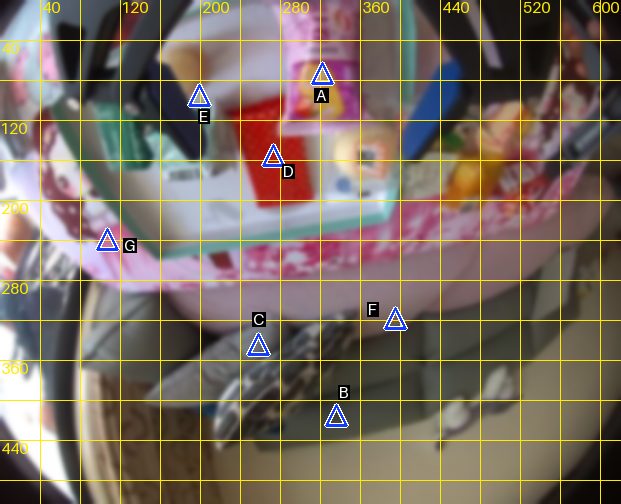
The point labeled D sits 7.7 in from the camera.
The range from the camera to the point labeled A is 4.6 in.
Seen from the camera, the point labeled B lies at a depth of 29.5 in.
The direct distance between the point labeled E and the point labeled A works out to 4.0 in.
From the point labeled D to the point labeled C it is 16.1 in.
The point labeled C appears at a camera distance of 18.0 in.
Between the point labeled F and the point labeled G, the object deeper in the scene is the point labeled F.
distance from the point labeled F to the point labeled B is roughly 20.1 in
